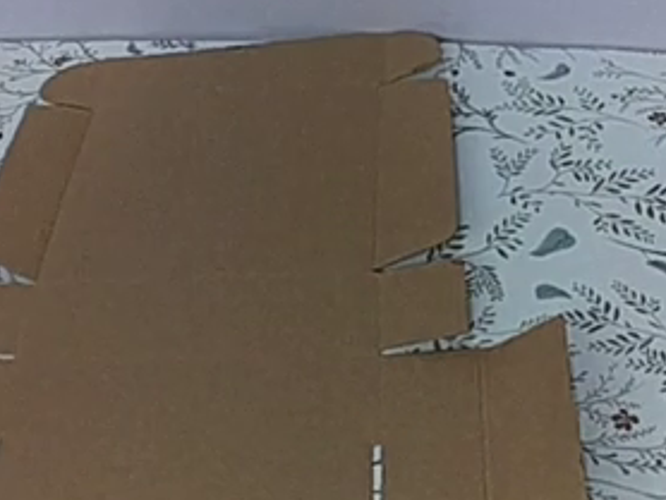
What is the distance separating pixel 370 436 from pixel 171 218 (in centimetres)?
22.8

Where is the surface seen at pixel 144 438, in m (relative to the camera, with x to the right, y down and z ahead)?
(-0.118, 0.118, 0.495)

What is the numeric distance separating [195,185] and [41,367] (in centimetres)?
17.8

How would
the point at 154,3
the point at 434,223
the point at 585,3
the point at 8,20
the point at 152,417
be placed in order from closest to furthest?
the point at 152,417 → the point at 434,223 → the point at 585,3 → the point at 154,3 → the point at 8,20

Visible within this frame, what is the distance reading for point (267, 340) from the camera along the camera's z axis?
52.2cm

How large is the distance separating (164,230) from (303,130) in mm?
132

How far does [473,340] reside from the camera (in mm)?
497

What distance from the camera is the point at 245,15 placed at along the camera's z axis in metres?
0.69

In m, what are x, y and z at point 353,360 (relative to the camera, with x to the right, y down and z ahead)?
(0.012, 0.068, 0.504)

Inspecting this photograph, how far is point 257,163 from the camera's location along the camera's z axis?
615 mm

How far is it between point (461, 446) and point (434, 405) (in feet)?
0.10

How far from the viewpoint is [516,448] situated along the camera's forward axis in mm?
436

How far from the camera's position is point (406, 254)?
1.771ft

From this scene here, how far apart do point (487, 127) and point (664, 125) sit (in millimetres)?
135

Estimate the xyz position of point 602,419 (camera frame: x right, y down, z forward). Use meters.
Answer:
(0.154, 0.101, 0.450)

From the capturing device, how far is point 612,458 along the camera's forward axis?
1.428 ft

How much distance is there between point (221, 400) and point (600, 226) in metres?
0.27

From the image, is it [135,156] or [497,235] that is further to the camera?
[135,156]

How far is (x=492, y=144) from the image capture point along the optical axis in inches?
23.09

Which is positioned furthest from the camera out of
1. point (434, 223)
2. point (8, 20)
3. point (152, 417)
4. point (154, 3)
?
point (8, 20)

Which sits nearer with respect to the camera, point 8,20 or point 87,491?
point 87,491

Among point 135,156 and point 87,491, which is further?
point 135,156

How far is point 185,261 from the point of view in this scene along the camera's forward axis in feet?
1.88
